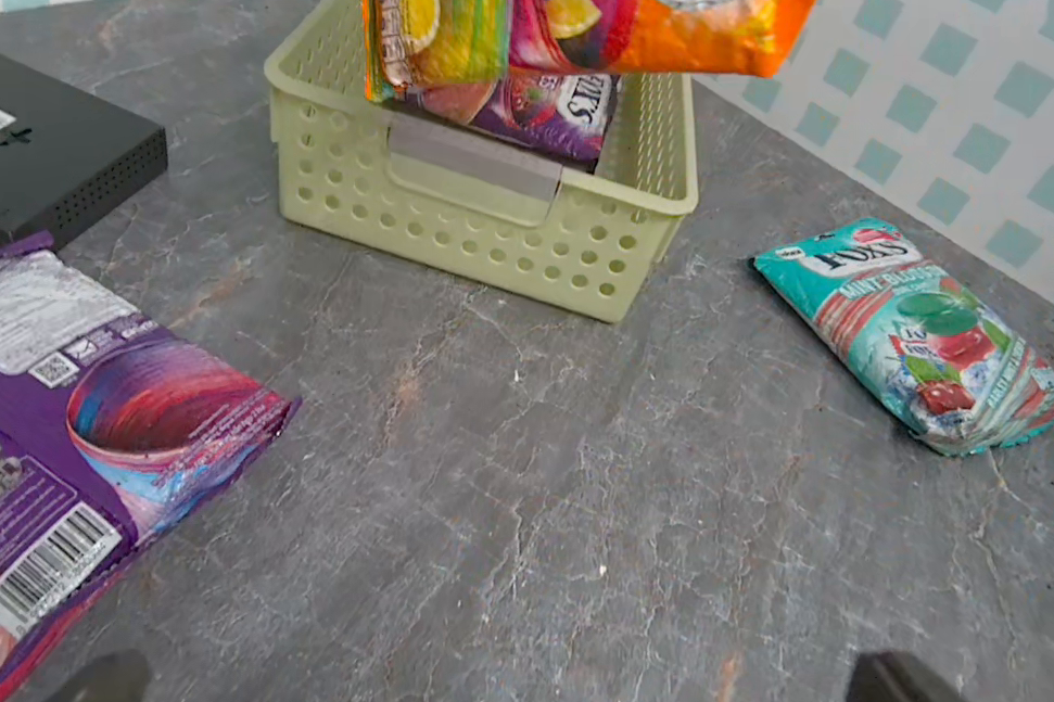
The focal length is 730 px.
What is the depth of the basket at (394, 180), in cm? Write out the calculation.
Physical size ≈ 19.8 cm
Edge pixels: (271, 88), (691, 212)
Size in the image = √((691 - 271)² + (212 - 88)²) = 438 px
Depth = focal length · physical size / size in the image = 730 · 19.8 / 438 = 33.0 cm
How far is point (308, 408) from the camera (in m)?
0.313
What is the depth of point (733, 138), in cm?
58.0
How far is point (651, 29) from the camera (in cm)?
20.4
